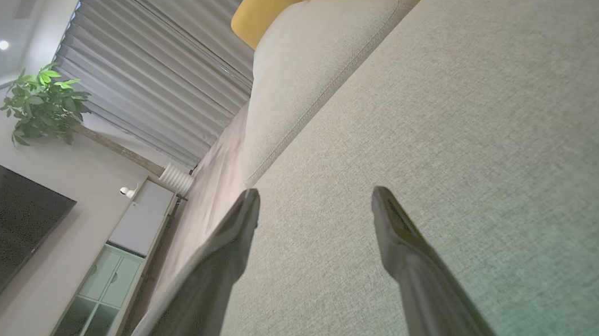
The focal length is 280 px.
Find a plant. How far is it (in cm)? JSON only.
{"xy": [41, 104], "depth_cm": 261.4}
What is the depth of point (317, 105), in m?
0.575
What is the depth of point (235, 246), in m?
0.081
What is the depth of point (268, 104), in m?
0.734
